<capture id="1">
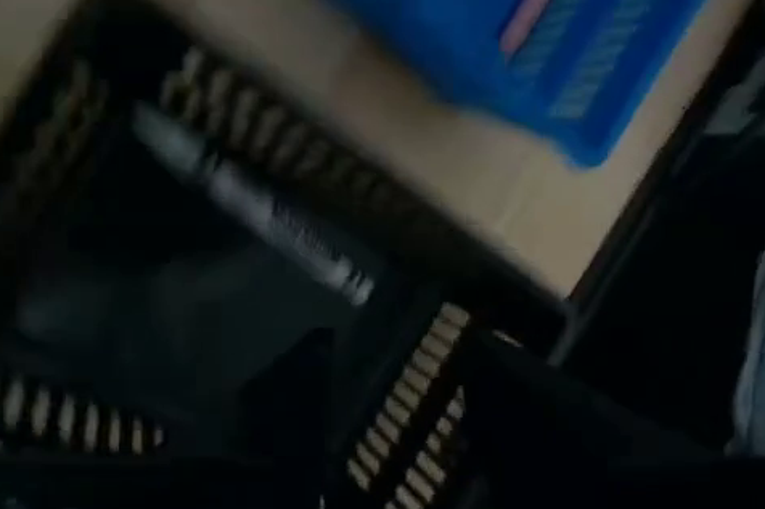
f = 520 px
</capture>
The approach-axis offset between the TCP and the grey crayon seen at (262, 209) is 64 mm.
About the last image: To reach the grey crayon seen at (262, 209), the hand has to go left.
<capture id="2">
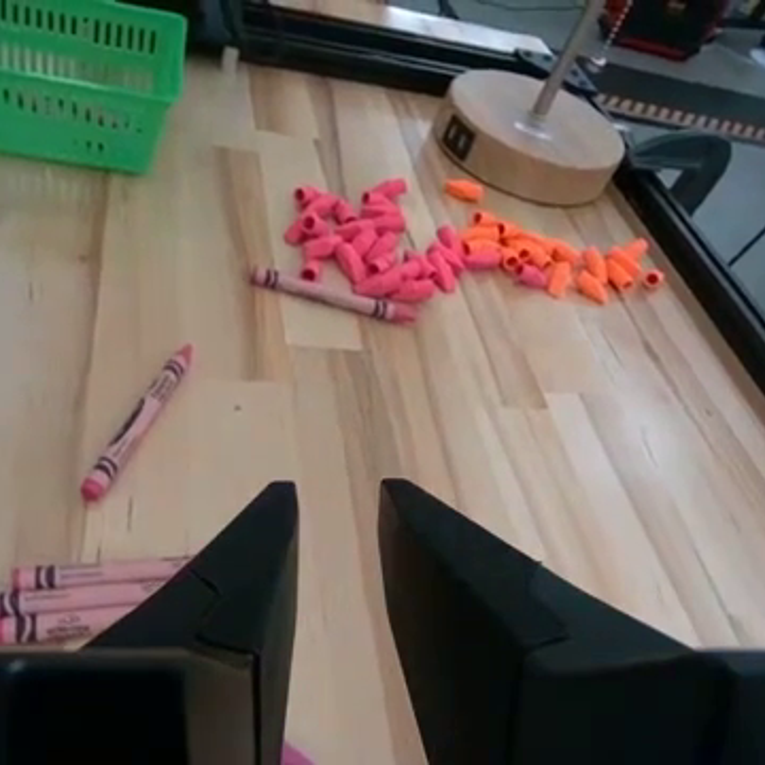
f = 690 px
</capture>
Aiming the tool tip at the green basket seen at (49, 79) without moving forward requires 133 mm to the left and 80 mm up.
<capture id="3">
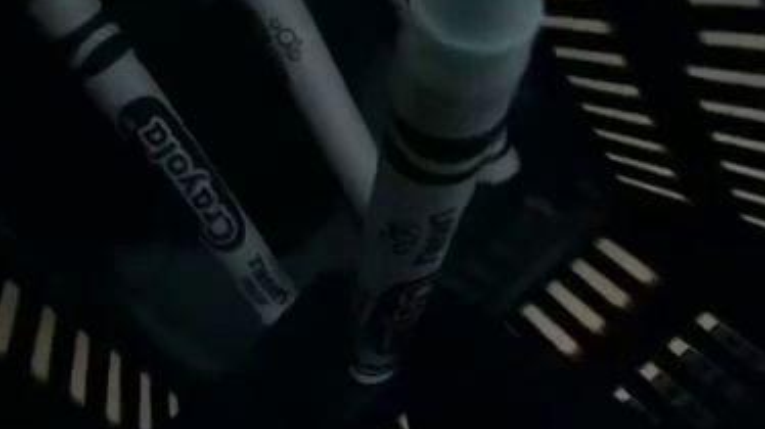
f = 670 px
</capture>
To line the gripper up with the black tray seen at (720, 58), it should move 42 mm to the right and 42 mm up.
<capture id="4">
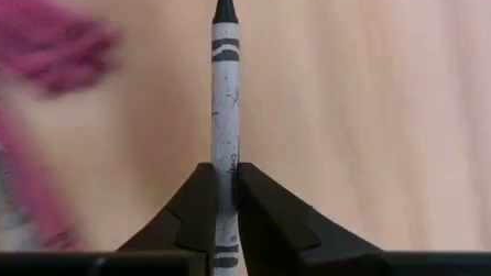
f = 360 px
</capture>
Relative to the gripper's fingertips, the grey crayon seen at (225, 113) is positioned 2 mm to the left, 20 mm up and 0 mm forward.
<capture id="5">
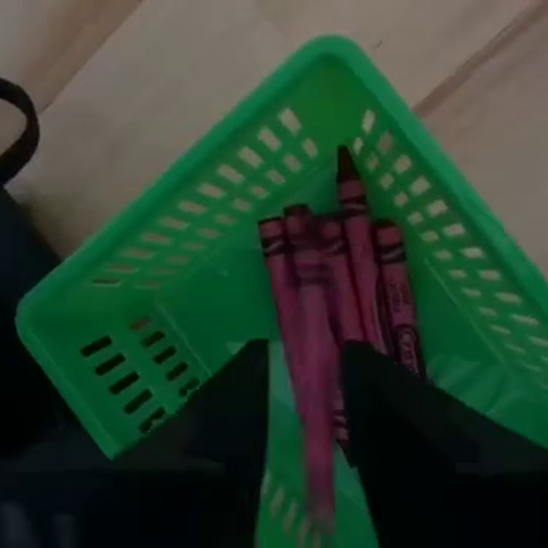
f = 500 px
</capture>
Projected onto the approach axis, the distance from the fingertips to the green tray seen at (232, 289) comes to 69 mm.
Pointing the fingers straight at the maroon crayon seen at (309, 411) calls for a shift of 5 mm to the right and 43 mm down.
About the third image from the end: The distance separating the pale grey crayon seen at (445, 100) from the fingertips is 58 mm.
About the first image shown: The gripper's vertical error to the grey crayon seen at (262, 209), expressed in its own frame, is 15 mm up.
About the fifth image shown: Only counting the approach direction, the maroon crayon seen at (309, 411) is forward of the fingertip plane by 44 mm.
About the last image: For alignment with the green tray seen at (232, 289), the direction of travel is left.
